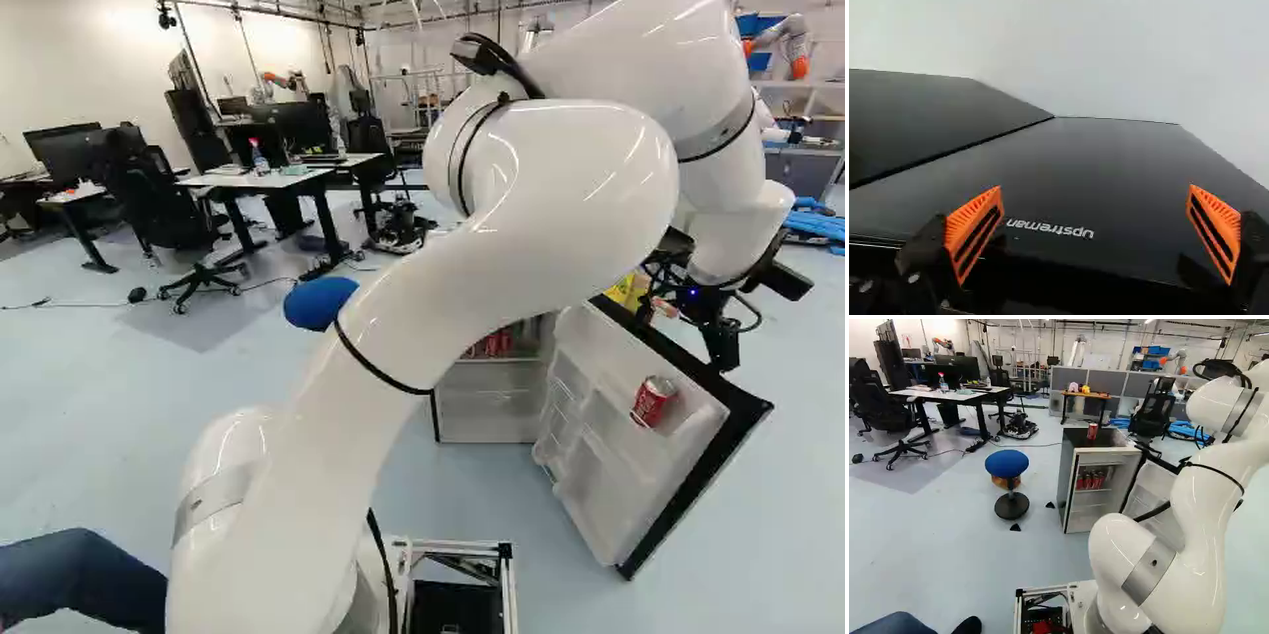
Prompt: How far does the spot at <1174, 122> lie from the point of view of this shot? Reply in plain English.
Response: The camera is 809 mm from the spot at <1174, 122>.

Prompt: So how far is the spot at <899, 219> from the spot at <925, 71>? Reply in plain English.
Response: approx 1051 mm

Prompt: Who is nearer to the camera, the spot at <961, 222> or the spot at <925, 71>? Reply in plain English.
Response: Going with the spot at <961, 222>.

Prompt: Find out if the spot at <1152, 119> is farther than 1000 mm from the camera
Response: No

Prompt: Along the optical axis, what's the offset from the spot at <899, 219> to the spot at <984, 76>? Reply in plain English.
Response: 777 mm behind.

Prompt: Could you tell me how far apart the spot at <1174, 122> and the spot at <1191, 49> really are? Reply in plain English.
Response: They're about 262 mm apart.

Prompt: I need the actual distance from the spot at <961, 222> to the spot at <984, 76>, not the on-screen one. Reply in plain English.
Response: Estimated: 956 mm.

